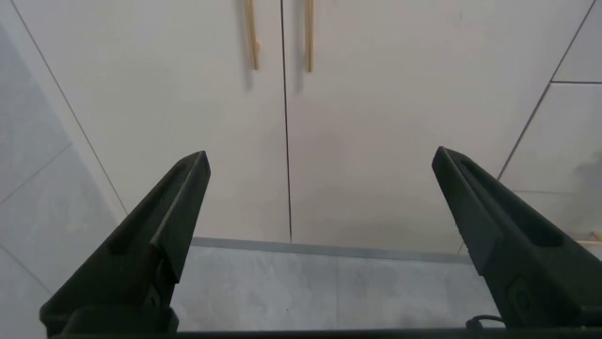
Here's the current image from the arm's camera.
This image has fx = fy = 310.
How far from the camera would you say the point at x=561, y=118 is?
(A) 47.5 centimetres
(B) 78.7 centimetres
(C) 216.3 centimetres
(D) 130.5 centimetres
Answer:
A
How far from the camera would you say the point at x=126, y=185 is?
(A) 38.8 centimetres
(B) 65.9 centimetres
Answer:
B
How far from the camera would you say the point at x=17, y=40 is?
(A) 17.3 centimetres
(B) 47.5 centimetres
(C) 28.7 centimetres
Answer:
B
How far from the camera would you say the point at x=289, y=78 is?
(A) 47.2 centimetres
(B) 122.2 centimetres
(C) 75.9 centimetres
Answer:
A
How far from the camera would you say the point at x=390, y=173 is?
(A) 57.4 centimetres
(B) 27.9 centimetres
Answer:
A
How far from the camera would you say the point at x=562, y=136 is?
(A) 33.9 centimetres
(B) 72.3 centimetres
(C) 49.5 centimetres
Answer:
C
